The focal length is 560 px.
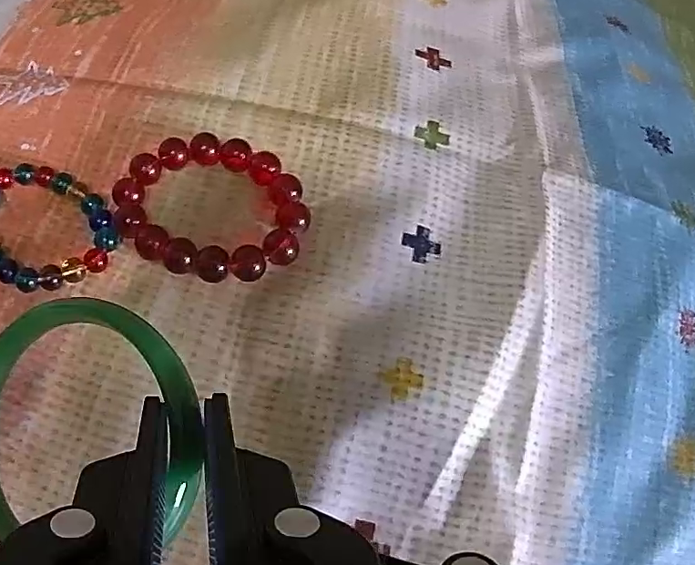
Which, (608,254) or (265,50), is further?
(265,50)

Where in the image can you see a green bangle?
[51, 371]

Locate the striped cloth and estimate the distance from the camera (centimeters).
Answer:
(607, 143), 27.2 centimeters

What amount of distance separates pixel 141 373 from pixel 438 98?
0.185 meters

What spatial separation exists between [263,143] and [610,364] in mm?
172

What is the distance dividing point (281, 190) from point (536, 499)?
0.494 ft

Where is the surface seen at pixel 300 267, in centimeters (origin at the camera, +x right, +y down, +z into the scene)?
(-1.7, -0.6, 20.6)

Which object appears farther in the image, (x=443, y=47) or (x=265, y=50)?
(x=443, y=47)

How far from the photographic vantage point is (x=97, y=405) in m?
0.170

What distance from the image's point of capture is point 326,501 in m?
0.169

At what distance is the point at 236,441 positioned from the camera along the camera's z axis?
0.571 feet

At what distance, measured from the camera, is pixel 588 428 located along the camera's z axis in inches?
7.84

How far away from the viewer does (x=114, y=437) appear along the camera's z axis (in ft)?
0.545

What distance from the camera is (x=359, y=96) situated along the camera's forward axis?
252 millimetres

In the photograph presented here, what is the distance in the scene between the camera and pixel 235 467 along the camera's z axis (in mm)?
90

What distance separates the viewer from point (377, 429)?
0.601 feet

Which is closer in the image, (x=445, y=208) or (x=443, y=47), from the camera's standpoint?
(x=445, y=208)

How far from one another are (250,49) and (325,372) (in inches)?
6.45

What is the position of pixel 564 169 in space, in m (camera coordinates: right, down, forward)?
(0.107, -0.052, 0.253)
